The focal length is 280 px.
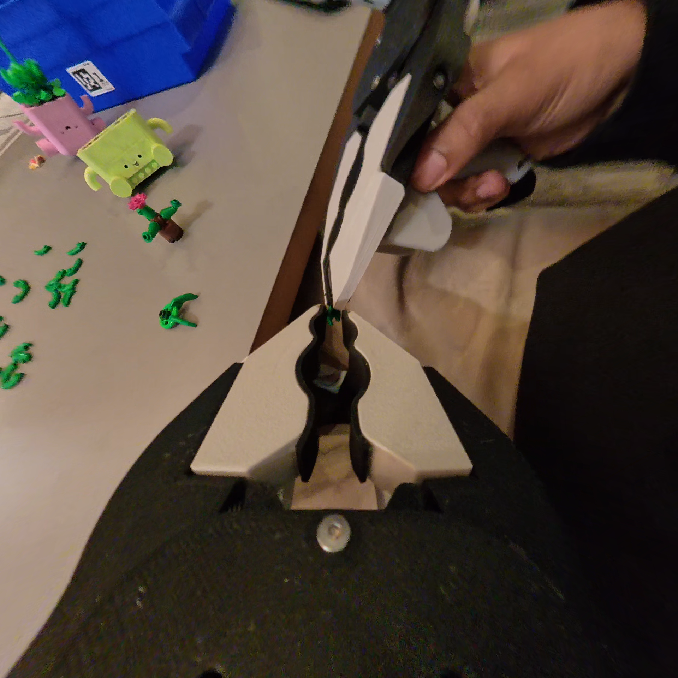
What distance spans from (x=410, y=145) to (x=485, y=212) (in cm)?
13.5

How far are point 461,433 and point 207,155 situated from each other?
326mm

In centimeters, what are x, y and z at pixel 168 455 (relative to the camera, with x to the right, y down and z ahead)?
(-4.0, 2.7, 6.7)

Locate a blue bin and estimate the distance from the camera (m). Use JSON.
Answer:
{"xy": [110, 44], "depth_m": 0.312}

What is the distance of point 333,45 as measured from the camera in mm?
286

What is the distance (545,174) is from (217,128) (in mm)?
309

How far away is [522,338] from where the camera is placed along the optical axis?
0.582ft

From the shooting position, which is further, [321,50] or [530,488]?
[321,50]

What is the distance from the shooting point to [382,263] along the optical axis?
23.4cm

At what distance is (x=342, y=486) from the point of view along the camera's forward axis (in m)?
0.176

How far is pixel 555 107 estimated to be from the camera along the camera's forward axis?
0.429 ft

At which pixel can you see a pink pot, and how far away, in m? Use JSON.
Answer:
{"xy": [58, 124], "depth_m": 0.314}

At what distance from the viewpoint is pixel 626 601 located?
0.340 ft

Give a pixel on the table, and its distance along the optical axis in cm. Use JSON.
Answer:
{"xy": [141, 403], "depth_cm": 18.5}

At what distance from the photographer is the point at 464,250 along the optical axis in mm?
213

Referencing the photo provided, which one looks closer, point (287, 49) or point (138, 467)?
point (138, 467)

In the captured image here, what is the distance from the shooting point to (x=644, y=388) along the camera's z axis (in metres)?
0.108

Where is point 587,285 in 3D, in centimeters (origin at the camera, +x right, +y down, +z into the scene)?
(12.6, -2.7, 14.5)

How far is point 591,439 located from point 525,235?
144 mm
